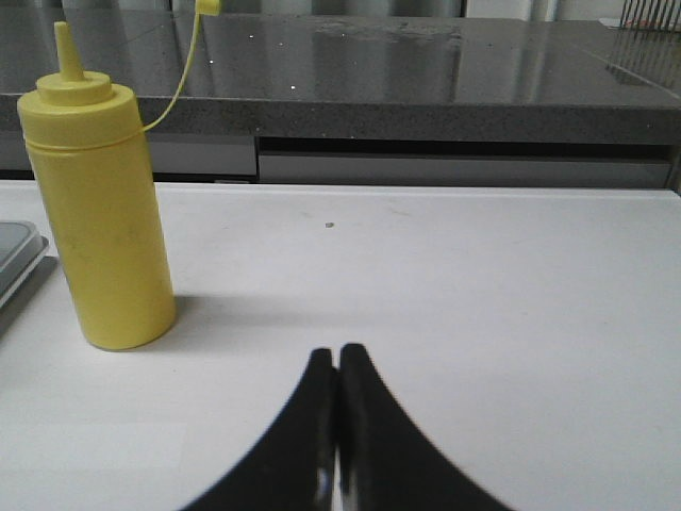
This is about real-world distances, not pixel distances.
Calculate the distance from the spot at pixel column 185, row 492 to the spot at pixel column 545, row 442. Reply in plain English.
Roughly 19 cm.
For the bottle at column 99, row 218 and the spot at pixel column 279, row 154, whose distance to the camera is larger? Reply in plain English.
I think the spot at pixel column 279, row 154.
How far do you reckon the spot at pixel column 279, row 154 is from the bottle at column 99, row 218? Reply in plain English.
Close to 30 cm.
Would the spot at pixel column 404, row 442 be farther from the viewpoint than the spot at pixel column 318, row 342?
nope
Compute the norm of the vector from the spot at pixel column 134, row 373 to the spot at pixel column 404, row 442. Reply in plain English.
I'd say 30 cm.
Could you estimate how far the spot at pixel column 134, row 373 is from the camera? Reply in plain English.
I'd say 33 cm.
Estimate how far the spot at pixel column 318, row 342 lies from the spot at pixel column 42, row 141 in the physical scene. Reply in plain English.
Around 21 cm.
